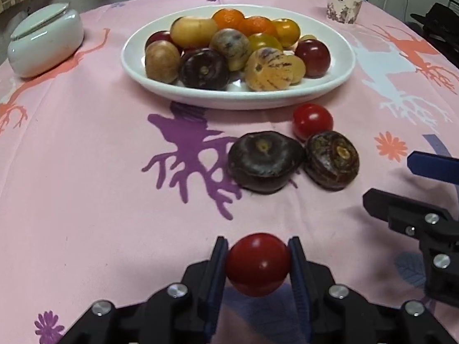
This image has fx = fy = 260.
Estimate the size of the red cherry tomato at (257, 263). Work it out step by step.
True size ~ 3.1 cm
Edge pixels: (234, 288), (281, 240)
Size in pixels = sqrt((281 - 234)**2 + (288 - 240)**2) = 67 px
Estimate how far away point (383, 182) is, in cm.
18.1
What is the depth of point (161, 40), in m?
0.195
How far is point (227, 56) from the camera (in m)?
0.198
